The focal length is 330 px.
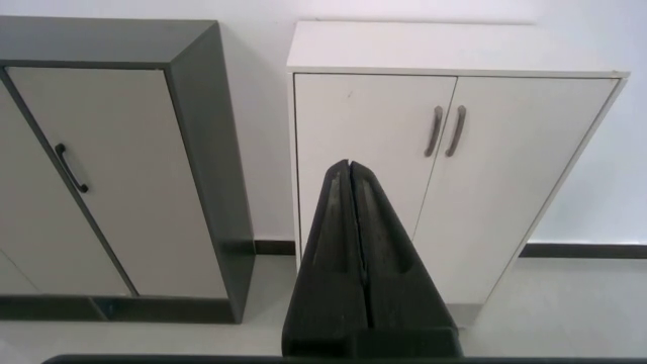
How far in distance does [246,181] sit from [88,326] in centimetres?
59.2

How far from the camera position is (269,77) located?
29.59 inches

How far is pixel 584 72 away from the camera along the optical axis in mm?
466

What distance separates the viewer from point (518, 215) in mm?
635

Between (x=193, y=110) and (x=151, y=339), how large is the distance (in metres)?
0.684

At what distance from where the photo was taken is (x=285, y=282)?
1.048m

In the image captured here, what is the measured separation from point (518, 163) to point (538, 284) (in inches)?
26.95

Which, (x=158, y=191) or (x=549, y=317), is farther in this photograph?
(x=549, y=317)

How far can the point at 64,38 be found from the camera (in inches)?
22.24

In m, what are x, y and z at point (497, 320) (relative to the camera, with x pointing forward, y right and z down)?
(0.956, 0.513, 0.382)

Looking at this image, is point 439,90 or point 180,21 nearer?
point 439,90

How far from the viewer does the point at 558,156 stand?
0.546m

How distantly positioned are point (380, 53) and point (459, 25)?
257 millimetres

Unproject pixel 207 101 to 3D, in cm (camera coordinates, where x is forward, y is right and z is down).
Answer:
(63.0, -20.6, -15.8)

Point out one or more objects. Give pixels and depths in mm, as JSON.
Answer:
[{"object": "dark cabinet", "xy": [111, 161], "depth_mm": 579}]

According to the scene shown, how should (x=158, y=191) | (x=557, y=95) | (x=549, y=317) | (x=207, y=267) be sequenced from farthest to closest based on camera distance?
(x=549, y=317) > (x=207, y=267) > (x=158, y=191) > (x=557, y=95)

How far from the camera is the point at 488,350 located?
89.2cm

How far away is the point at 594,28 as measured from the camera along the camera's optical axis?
2.273ft
